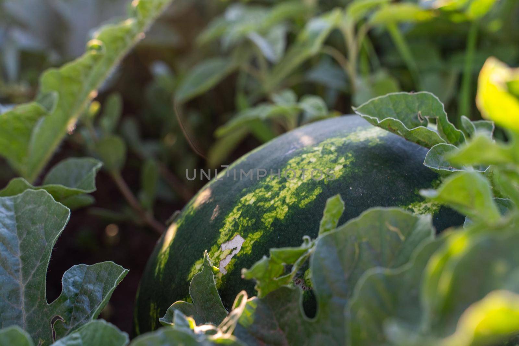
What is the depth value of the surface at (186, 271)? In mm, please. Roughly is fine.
about 610 mm
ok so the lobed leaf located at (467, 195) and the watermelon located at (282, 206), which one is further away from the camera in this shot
the watermelon
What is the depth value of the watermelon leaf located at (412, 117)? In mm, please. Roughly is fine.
about 588 mm
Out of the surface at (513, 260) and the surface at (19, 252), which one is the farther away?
the surface at (19, 252)
